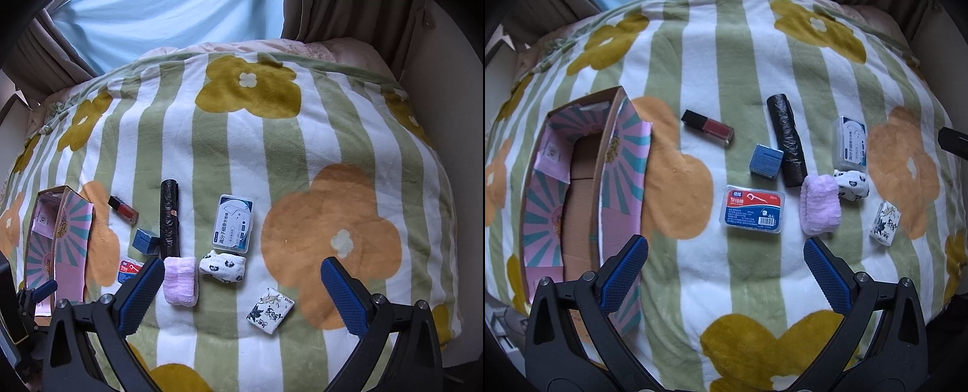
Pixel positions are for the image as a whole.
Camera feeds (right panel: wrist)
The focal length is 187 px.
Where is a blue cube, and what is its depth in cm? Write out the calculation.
Location: (765, 160)
Edge pixels: (762, 176), (770, 147)
Apparent span = √((770 − 762)² + (176 − 147)²) = 30 px
Actual span ≈ 3.9 cm
Depth = focal length × actual span / apparent span = 187 × 3.9 / 30 = 24.3 cm
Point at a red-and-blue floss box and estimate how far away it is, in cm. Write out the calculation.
Location: (753, 208)
Edge pixels: (749, 229), (754, 189)
Apparent span = √((754 − 749)² + (229 − 189)²) = 40 px
Actual span ≈ 5.0 cm
Depth = focal length × actual span / apparent span = 187 × 5.0 / 40 = 23.4 cm
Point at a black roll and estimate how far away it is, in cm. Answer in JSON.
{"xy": [787, 140], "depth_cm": 24.4}
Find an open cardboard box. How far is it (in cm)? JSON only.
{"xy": [575, 193], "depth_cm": 25.4}
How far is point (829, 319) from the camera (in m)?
0.203
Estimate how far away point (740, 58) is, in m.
0.277
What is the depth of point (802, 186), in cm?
24.1
